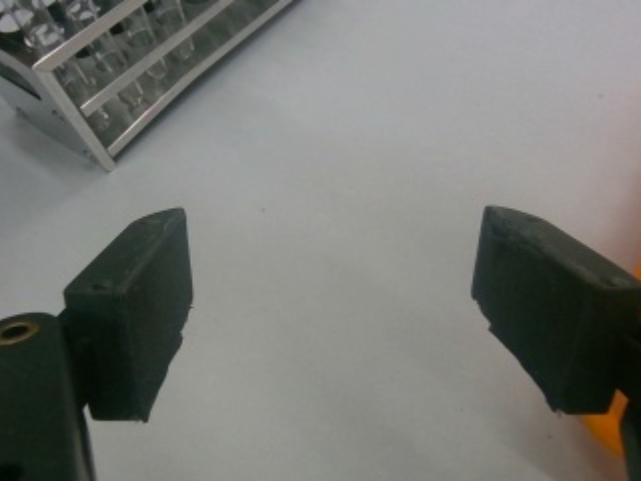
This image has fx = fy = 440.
farther from viewpoint the spot at (x=211, y=271) vs the spot at (x=351, y=23) = The spot at (x=351, y=23)
lens-to-spot at (x=99, y=299) distance = 6.7 cm
the metal rack at (x=107, y=69) distance from lens = 22.3 cm
viewer distance to the spot at (x=399, y=363) = 17.9 cm
